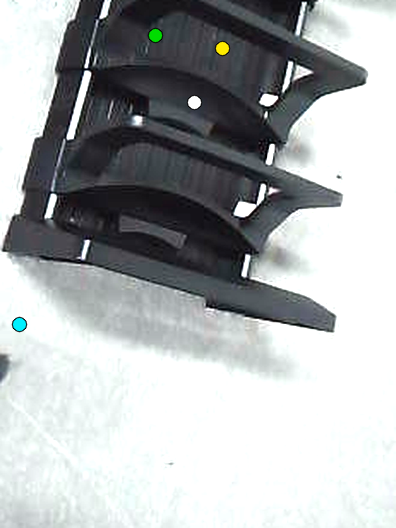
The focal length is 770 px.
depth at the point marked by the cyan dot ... 33 cm
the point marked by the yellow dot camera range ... 37 cm
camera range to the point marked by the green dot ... 35 cm
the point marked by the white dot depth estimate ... 35 cm
